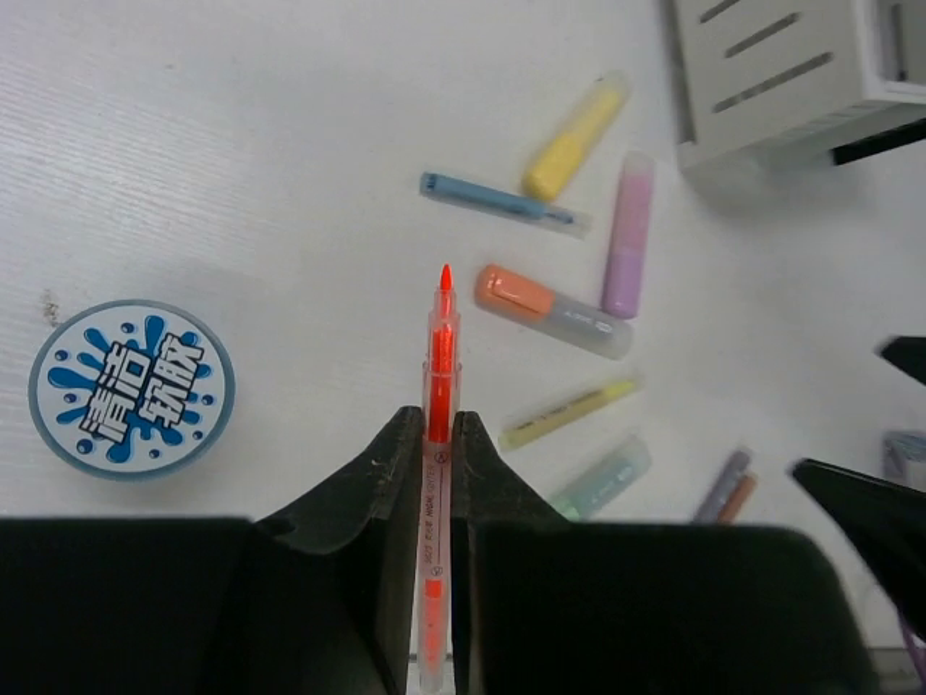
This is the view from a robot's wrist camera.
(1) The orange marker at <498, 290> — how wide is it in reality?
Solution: I'd estimate 25 mm.
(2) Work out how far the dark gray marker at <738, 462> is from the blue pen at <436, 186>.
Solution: Best guess: 311 mm.
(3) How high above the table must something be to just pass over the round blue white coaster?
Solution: Its top is 70 mm up.
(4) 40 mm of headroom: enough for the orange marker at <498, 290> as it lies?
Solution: yes
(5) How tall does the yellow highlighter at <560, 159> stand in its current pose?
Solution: It stands 17 mm high.
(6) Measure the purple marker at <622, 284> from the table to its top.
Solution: It's 16 mm tall.
